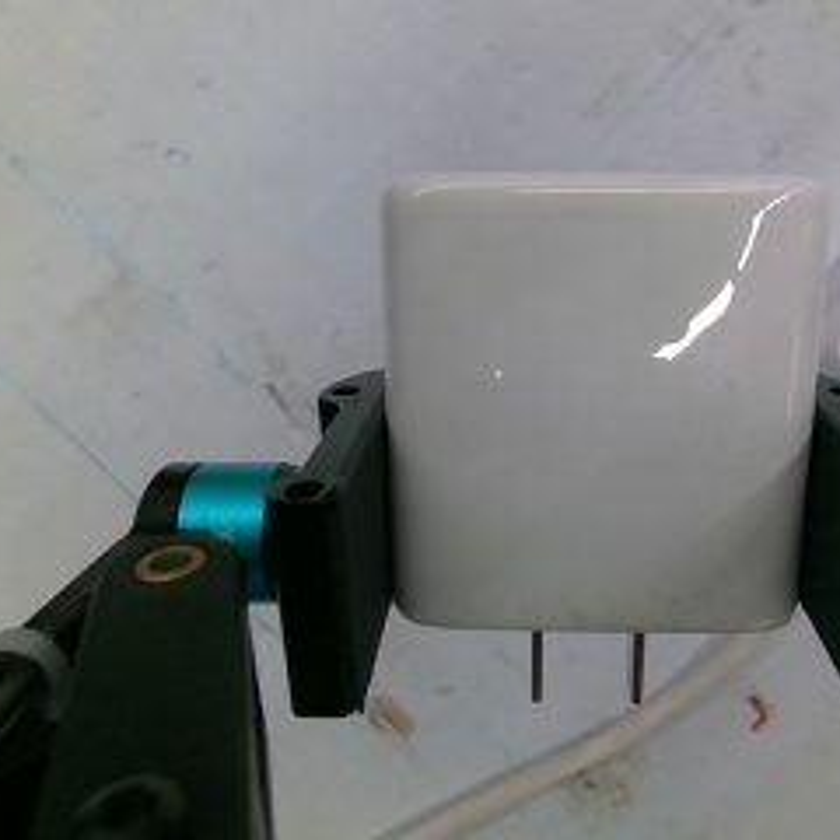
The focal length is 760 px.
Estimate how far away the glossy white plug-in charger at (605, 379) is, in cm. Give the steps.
Actual size ≈ 5.3 cm
Opposite edges: (605, 176), (605, 628)
Apparent size = 628 - 176 = 452 px
Distance from the camera = focal length × actual size / apparent size = 760 × 5.3 / 452 = 8.9 cm
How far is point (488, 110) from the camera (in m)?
0.218
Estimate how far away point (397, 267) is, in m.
0.084
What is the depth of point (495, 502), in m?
0.089
